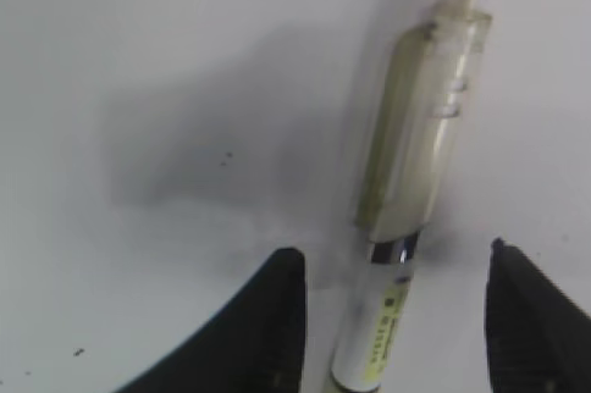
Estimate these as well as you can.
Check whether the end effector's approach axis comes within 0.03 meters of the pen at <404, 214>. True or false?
true
